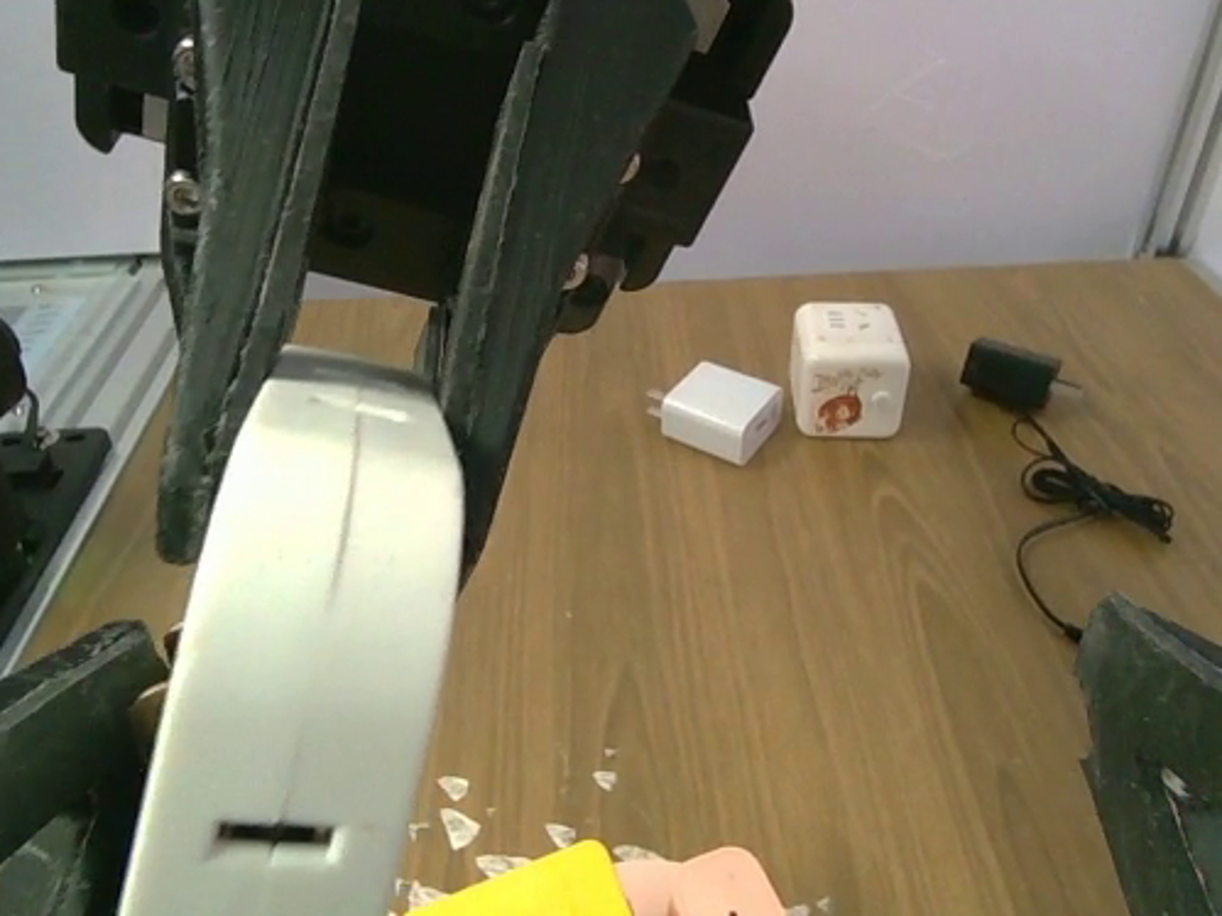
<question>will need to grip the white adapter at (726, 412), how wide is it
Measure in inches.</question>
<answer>About 2.4 inches</answer>
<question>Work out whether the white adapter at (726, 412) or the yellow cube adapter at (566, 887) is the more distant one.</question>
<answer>The white adapter</answer>
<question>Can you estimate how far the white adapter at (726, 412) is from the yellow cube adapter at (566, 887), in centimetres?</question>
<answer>About 29.5 centimetres</answer>
